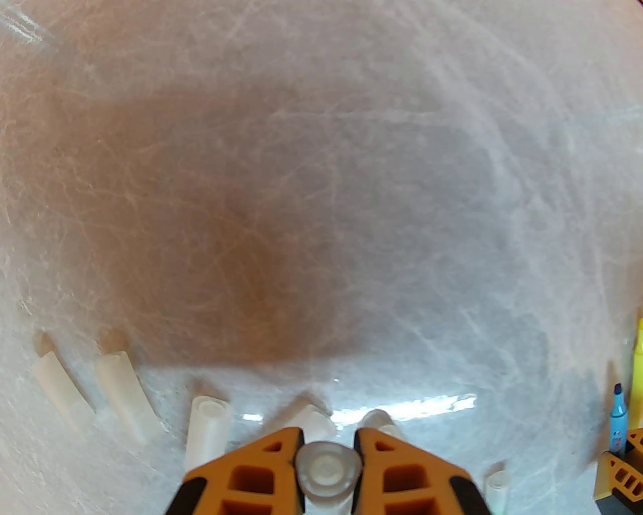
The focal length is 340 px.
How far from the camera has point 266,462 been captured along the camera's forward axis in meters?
0.069

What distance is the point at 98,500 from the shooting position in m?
0.121

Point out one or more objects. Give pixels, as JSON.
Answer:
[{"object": "clear cap", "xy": [327, 475]}]

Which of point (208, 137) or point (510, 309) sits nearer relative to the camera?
point (208, 137)

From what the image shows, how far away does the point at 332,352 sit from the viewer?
119 millimetres

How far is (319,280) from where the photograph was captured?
0.374ft

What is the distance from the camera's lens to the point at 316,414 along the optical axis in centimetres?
12.2

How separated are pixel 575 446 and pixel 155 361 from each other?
255 millimetres

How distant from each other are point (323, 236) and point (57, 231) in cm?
10.6

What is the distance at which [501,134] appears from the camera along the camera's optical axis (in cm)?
11.2

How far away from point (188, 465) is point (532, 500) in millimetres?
225

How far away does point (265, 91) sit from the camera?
0.102 meters

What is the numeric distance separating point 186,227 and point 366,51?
90mm

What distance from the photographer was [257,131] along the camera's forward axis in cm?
10.4

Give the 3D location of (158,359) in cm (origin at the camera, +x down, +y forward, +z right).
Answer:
(3.3, 11.3, -6.0)

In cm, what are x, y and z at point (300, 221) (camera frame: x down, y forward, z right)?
(-1.6, 11.0, -0.6)
